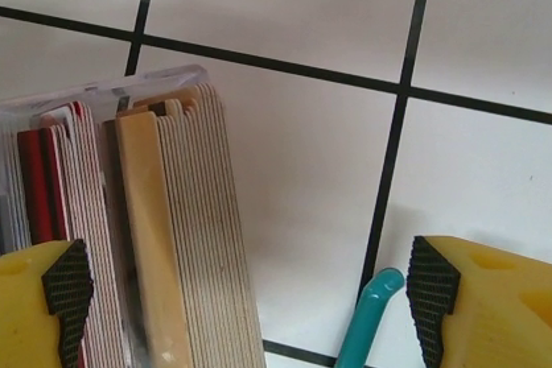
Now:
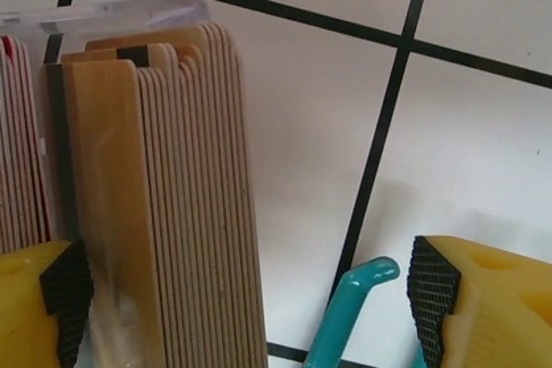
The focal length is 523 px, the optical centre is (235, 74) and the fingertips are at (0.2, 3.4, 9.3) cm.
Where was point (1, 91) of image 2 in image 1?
[74, 140]
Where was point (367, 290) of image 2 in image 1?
[386, 302]
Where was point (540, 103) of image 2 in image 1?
[529, 135]
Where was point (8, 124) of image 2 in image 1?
[80, 165]
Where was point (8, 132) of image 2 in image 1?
[80, 171]
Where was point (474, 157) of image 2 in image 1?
[473, 183]
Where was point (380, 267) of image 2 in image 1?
[388, 276]
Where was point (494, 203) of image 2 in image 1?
[495, 222]
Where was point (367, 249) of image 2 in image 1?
[384, 265]
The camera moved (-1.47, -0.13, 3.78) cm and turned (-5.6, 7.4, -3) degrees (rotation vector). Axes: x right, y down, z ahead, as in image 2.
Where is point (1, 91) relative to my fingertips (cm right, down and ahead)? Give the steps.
Same point in image 1: (74, 140)
Lens distortion: too large to triangulate
Estimated depth: about 9.0 cm
Right of the camera = (x - centre x) * depth / focal length = (1 - 235) * 9.0 / 523 = -4.0 cm
Down from the camera = (y - centre y) * depth / focal length = (91 - 74) * 9.0 / 523 = 0.3 cm
Offset = (right, down, depth) - fingertips = (-4.0, 0.3, 9.0) - (0.2, 3.4, 9.3) = (-4.2, -3.1, -0.3) cm
Would the fingertips close on that exact spot? no
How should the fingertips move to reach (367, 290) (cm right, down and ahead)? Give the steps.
Same point in image 1: (386, 302)
Lens distortion: small
Without the rotation = (386, 302) rotated by (5.6, -7.4, 3) degrees = (301, 244)
Disparity in x = 301 - 367 = -66 px
Pixels from centre = 301 - 235 = 66 px
Depth = (focal length * move right - pixels from centre * move ahead) / disparity = (523 * (-1.47) - 66 * 3.78) / (-66) = (-768.81 - 249.48) / (-66) = -1018.29 / (-66) = 15.4 cm
Right of the camera = (x - centre x) * depth / focal length = (367 - 235) * 15.4 / 523 = 3.9 cm
Down from the camera = (y - centre y) * depth / focal length = (290 - 74) * 15.4 / 523 = 6.4 cm
Offset = (right, down, depth) - fingertips = (3.9, 6.4, 15.4) - (0.2, 3.4, 9.3) = (3.7, 3.0, 6.1) cm
Would the fingertips close on that exact spot? no
